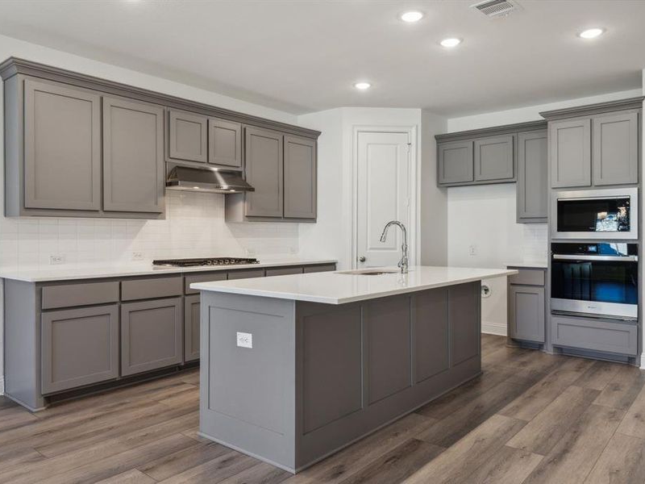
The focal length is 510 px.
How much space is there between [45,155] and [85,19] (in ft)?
3.22

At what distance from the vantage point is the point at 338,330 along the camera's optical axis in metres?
2.82

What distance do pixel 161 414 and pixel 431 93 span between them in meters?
3.93

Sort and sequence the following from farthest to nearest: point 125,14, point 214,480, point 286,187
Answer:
point 286,187 → point 125,14 → point 214,480

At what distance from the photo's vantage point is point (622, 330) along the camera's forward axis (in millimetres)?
4697

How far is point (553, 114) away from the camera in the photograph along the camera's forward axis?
198 inches

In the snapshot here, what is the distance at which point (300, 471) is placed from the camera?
2.53 m

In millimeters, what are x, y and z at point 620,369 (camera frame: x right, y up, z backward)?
(2617, -1116, -4563)

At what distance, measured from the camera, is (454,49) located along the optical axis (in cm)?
407

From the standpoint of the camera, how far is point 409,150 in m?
5.92

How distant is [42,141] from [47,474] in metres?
2.28

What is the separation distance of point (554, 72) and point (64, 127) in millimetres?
4119

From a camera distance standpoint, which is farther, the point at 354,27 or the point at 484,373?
the point at 484,373

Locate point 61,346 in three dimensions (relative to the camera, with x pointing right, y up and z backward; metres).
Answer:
(-1.79, -0.72, -3.50)

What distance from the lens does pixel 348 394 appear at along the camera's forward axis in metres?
2.89

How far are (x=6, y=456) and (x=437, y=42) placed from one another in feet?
12.7

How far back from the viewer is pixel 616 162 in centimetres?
473

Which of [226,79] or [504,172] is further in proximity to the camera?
[504,172]

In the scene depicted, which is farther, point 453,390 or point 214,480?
point 453,390

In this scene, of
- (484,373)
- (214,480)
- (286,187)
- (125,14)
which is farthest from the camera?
(286,187)

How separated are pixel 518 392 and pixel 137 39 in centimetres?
386

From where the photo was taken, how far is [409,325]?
11.2ft

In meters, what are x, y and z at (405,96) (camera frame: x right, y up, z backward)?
(0.87, 1.52, -5.41)
